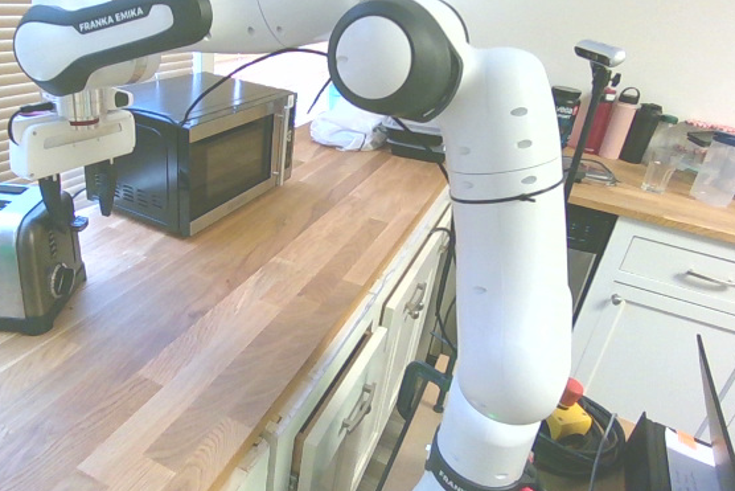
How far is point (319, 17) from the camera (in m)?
0.523
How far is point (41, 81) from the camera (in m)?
0.597
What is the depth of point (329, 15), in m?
0.520
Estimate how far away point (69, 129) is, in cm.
74.4
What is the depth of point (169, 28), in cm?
53.4
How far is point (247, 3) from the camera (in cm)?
52.8
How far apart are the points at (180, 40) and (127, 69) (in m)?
0.156
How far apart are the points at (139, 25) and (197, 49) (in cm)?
6.2
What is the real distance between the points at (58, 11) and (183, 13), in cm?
15.5
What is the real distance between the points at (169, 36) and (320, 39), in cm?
15.5
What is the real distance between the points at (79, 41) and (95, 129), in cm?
23.9
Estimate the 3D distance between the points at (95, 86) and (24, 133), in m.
0.128
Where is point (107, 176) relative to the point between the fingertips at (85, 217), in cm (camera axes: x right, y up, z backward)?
3.3, 6.5, -0.6
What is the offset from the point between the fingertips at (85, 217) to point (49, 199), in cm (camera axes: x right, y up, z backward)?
-2.3, 2.7, 6.5
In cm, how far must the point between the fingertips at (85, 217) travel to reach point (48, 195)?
7.9
